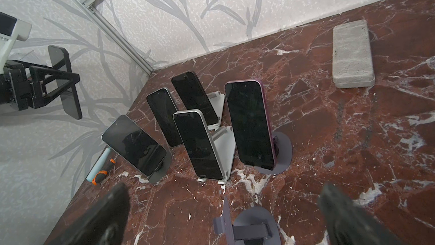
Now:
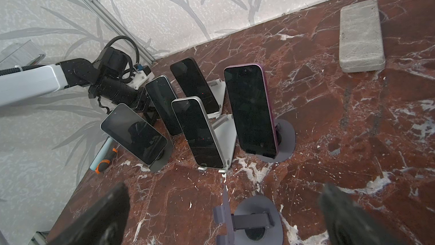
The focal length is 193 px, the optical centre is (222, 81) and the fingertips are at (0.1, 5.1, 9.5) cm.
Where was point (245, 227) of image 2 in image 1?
[244, 238]
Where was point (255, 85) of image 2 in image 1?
[255, 99]
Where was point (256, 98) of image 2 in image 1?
[256, 111]
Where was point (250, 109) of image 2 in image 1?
[247, 121]
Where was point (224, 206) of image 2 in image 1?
[223, 216]
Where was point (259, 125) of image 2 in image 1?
[258, 137]
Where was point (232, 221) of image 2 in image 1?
[233, 231]
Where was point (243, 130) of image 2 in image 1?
[242, 142]
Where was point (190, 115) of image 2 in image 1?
[190, 126]
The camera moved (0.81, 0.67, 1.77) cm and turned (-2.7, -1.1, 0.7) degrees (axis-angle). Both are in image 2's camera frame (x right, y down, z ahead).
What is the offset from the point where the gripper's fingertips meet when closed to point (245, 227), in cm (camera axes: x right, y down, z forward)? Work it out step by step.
In image 1: (244, 238)
Lens distortion: small
Corrected for the turn = (244, 238) rotated by (2.7, 1.1, -0.7) degrees = (249, 223)
Parallax in x = 249 − 245 = 4 px, too small to triangulate
Estimated depth ≈ 27.1 cm
Right of the camera ≈ 3.3 cm
Down from the camera ≈ 19.1 cm
Offset = (right, down, depth) − fingertips = (3.3, 19.1, 27.1) − (0.1, 5.1, 9.5) = (3.2, 14.0, 17.6) cm
Would the fingertips close on that exact spot? no
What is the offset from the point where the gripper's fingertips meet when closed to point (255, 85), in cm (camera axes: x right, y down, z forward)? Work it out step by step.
In image 1: (255, 99)
Lens distortion: small
Corrected for the turn = (255, 99) rotated by (2.7, 1.1, -0.7) degrees = (259, 89)
Parallax in x = 259 − 255 = 4 px, too small to triangulate
Estimated depth ≈ 28.8 cm
Right of the camera = (x − centre x) × depth ÷ focal length = (255 − 222) × 28.8 ÷ 193 = 4.9 cm
Down from the camera = (y − centre y) × depth ÷ focal length = (85 − 81) × 28.8 ÷ 193 = 0.6 cm
Offset = (right, down, depth) − fingertips = (4.9, 0.6, 28.8) − (0.1, 5.1, 9.5) = (4.8, -4.5, 19.3) cm
Would the fingertips close on that exact spot? no
